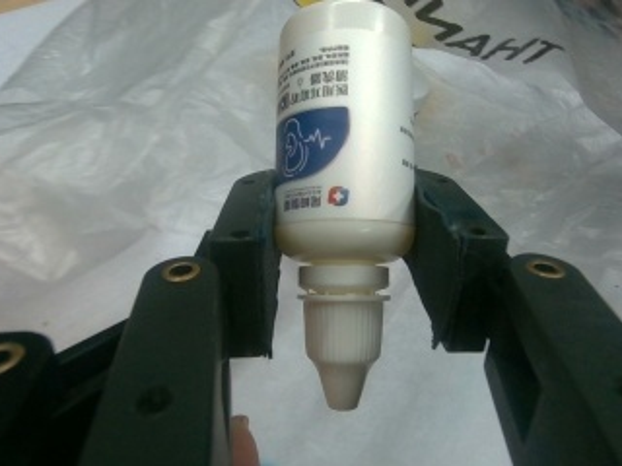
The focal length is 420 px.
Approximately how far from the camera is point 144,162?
0.846ft

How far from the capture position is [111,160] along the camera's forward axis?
0.26 meters

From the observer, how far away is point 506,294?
61mm

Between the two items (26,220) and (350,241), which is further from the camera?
(26,220)

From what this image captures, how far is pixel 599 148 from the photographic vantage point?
29.8cm

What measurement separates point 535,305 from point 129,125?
0.903 feet

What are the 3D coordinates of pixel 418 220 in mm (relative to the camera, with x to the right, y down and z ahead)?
(21, -2, 80)

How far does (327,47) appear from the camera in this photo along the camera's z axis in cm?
8.1

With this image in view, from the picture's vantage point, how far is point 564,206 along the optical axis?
27.3 centimetres

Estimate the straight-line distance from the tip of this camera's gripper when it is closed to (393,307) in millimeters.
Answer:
130

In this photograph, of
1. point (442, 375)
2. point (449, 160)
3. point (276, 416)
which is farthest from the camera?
point (449, 160)

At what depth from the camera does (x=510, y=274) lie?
61 millimetres

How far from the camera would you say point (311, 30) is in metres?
0.08

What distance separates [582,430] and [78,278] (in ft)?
0.72

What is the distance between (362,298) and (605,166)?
0.29 m

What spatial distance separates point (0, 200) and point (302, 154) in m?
0.22

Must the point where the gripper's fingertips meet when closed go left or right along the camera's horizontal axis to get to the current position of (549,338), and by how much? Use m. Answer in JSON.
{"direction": "right", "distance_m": 0.022}

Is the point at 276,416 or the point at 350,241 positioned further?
the point at 276,416

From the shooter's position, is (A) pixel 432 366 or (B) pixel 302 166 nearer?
(B) pixel 302 166

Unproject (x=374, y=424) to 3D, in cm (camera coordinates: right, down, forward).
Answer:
(2.8, 8.6, 18.8)

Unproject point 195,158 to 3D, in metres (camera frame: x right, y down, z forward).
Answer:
(-0.072, -0.047, 0.265)

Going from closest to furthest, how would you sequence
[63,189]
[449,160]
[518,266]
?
[518,266] < [63,189] < [449,160]

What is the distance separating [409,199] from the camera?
0.08 m

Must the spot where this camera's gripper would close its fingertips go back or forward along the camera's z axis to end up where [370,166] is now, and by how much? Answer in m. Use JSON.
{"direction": "back", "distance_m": 0.030}

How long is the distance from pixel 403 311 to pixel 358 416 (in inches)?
2.37

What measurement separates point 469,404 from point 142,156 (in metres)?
0.23

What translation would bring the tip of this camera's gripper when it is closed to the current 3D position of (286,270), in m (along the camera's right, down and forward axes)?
(-0.020, 0.025, 0.121)
